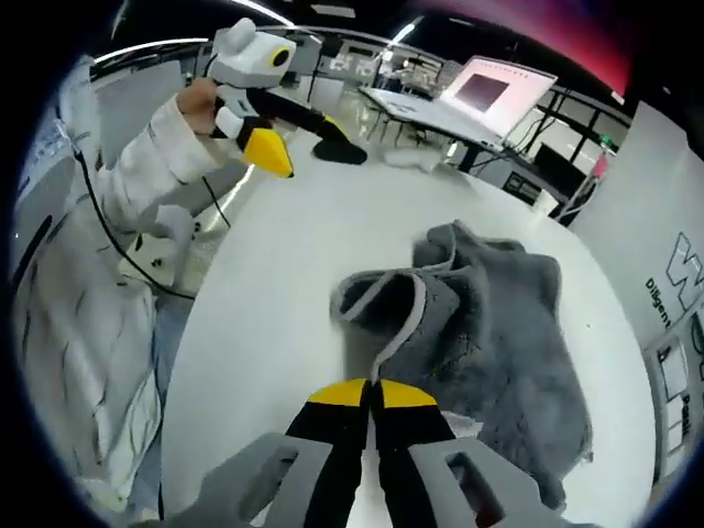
point [239, 446] depth ... 125 mm
point [250, 438] depth from viewpoint ... 133 mm
point [250, 438] / point [239, 446] distance ... 12 mm
